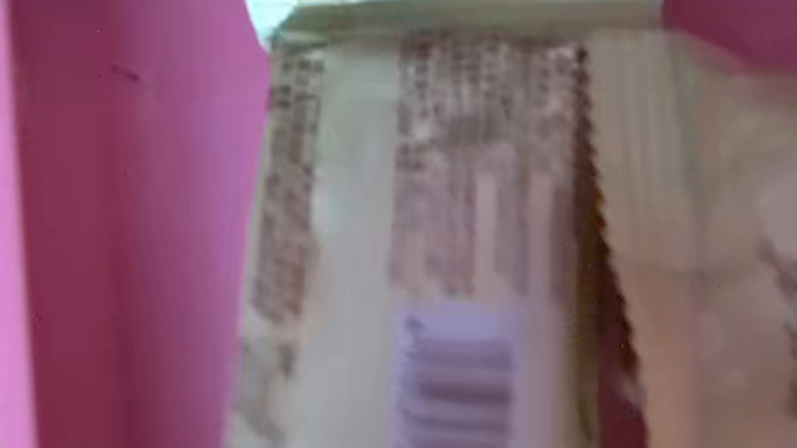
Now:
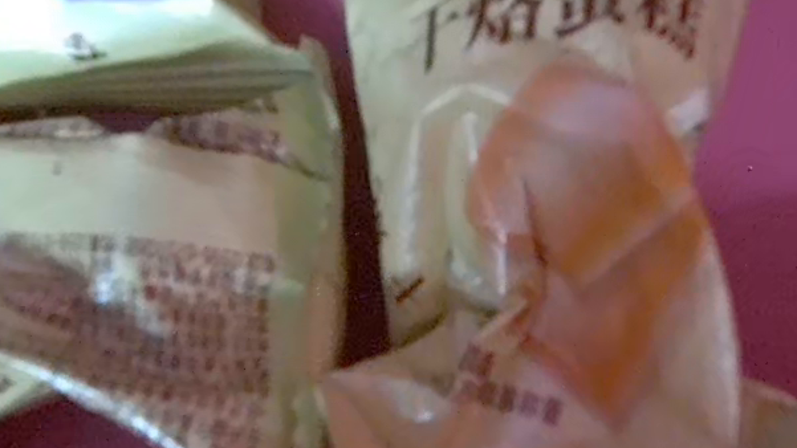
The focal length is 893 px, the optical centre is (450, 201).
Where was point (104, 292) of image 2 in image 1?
moved
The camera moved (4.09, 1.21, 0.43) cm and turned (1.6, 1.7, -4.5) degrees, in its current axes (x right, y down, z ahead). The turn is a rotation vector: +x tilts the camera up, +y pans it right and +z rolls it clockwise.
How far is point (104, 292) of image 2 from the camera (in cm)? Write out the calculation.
Match in image 1: it moved, so can't triangulate
Estimated depth ≈ 8.9 cm
